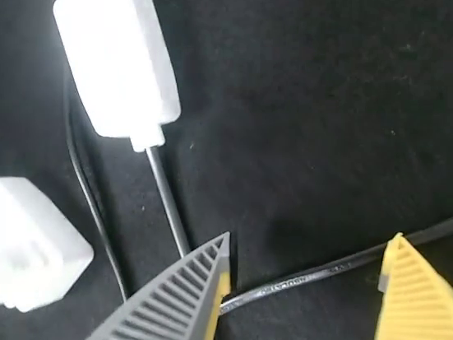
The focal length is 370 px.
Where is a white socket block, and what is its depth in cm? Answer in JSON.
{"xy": [37, 242], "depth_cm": 13.6}
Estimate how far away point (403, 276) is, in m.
0.102
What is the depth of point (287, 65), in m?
0.126
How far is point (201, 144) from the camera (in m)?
0.135
